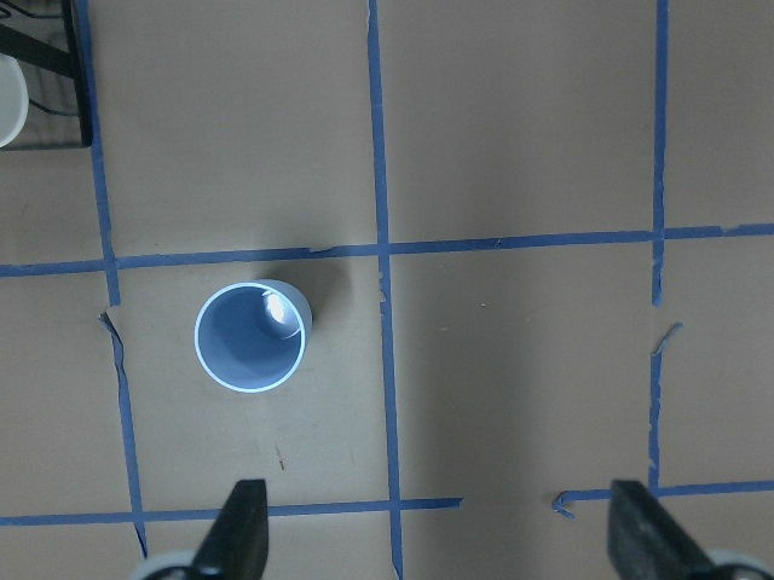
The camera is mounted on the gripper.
Can you tell how far the cup near (250,338) is from the camera (centimeters)? Just the number.
=> 48.4
In which lateral direction, left or right, does the cup near (250,338) sit relative to the gripper?
=> left
